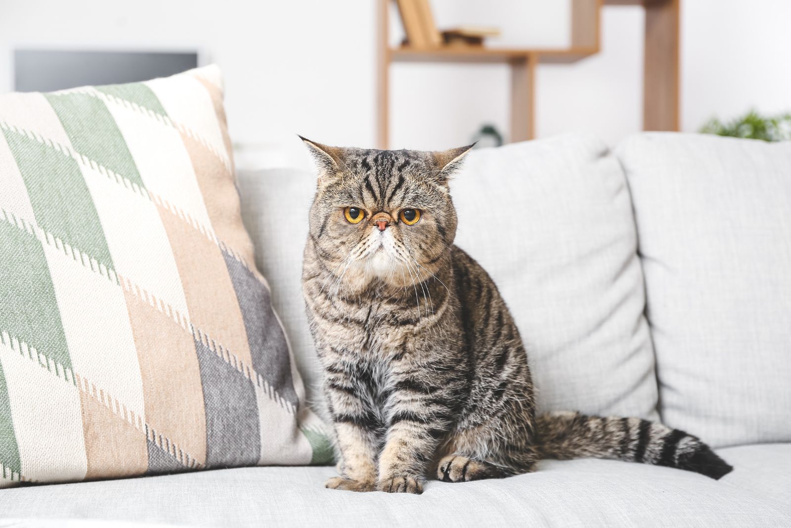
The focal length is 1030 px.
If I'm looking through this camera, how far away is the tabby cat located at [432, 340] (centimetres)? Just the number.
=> 97.8
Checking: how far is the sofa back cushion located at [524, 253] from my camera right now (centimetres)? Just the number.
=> 115.3
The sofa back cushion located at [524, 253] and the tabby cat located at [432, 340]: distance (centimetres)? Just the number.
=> 22.3
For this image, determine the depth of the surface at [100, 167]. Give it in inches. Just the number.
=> 38.7
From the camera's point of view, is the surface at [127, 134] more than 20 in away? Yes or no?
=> yes
